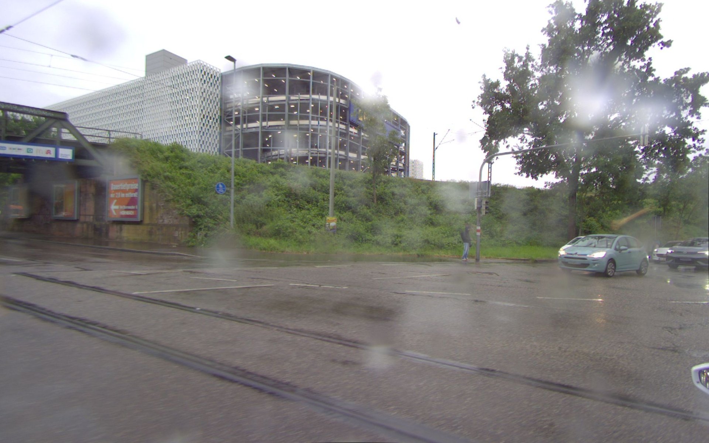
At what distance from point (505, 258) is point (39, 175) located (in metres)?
39.4

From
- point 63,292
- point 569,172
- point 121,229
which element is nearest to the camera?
point 63,292

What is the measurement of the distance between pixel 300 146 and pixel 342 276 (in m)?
58.1

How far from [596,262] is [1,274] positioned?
700 inches

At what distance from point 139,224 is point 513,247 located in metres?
24.3

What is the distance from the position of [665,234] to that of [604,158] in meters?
23.9

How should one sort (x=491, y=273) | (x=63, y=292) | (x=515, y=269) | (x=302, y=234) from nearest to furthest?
(x=63, y=292)
(x=491, y=273)
(x=515, y=269)
(x=302, y=234)

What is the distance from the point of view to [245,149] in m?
75.5

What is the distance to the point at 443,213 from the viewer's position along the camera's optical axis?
30784 mm

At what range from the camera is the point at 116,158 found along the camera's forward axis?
80.5 ft

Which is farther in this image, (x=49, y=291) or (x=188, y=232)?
(x=188, y=232)

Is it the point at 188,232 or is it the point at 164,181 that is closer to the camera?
the point at 188,232

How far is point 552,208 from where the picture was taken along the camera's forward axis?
39.3 meters

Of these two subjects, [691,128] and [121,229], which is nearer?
[121,229]

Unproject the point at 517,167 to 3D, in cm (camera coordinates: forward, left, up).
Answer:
(3927, -1737, 591)

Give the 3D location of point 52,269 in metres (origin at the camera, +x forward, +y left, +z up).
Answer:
(10.07, 8.43, -1.21)

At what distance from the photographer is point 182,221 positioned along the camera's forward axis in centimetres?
2104

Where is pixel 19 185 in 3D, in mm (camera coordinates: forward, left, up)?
(31874, 29658, 3217)

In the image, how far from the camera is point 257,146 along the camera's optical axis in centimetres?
6506

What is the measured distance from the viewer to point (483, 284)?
9.46 m

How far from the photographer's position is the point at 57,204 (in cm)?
2809

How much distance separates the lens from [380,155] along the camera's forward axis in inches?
1137

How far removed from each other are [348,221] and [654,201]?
176 feet
